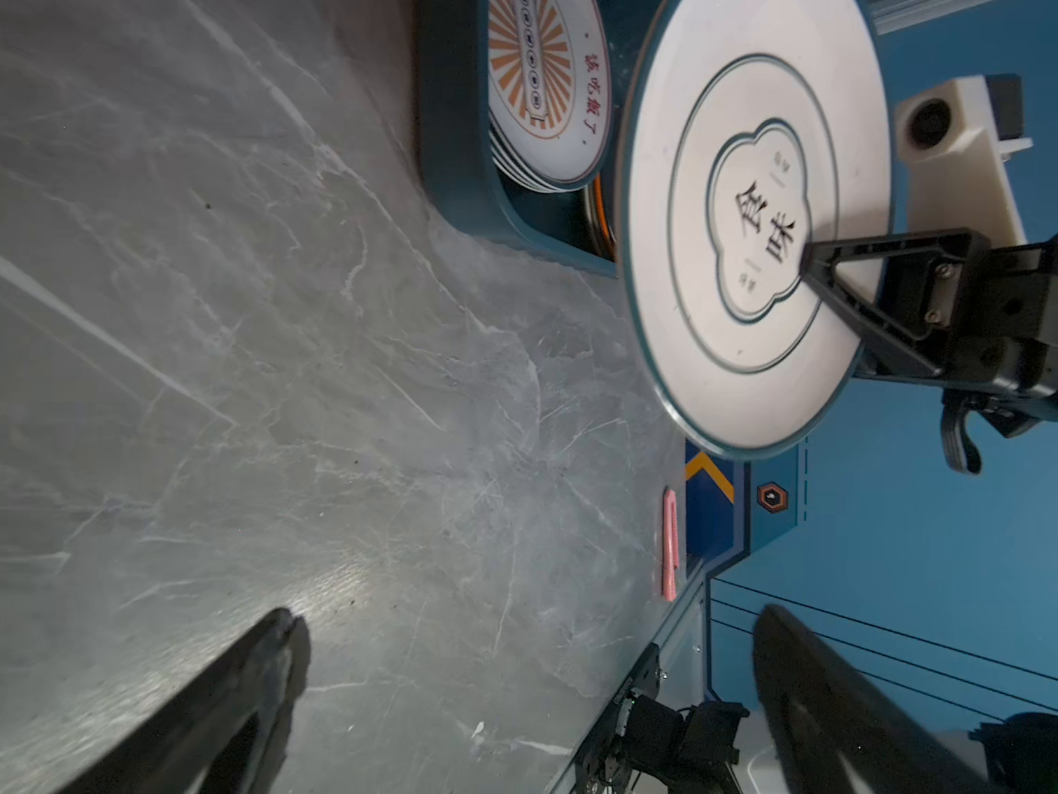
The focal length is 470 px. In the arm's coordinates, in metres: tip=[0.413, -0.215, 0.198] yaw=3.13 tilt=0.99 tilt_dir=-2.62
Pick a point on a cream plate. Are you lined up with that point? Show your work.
Cream plate: at (757, 121)
Where the gripper would land if lowered vertically: (188, 487)
Gap right in the picture ≈ 0.130 m
Gap up in the picture ≈ 0.138 m
Picture right, in the arm's axes = (cos(yaw), sin(yaw)) = (cos(3.13), sin(3.13)) = (-1.000, 0.012)
Picture up, in the arm's axes = (-sin(yaw), cos(yaw)) = (-0.012, -1.000)
Move = gap right × picture right + gap up × picture up = 0.130 × (-1.000, 0.012) + 0.138 × (-0.012, -1.000) = (-0.132, -0.136) m
New position = tip + move = (0.413, -0.215) + (-0.132, -0.136) = (0.281, -0.351) m
Distance to move = √((-0.132)² + (-0.136)²) = 0.190 m
Lined up (within 0.02 m)? 0.190 ≥ 0.02, so no
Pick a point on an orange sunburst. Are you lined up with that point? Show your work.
Orange sunburst: at (528, 33)
Where the gripper would land if lowered vertically: (188, 487)
Gap right in the picture ≈ 0.200 m
Gap up in the picture ≈ 0.266 m
Picture right, in the arm's axes = (cos(yaw), sin(yaw)) = (cos(3.13), sin(3.13)) = (-1.000, 0.012)
Picture up, in the arm's axes = (-sin(yaw), cos(yaw)) = (-0.012, -1.000)
Move = gap right × picture right + gap up × picture up = 0.200 × (-1.000, 0.012) + 0.266 × (-0.012, -1.000) = (-0.203, -0.264) m
New position = tip + move = (0.413, -0.215) + (-0.203, -0.264) = (0.210, -0.479) m
Distance to move = √((-0.203)² + (-0.264)²) = 0.333 m
Lined up (within 0.02 m)? 0.333 ≥ 0.02, so no
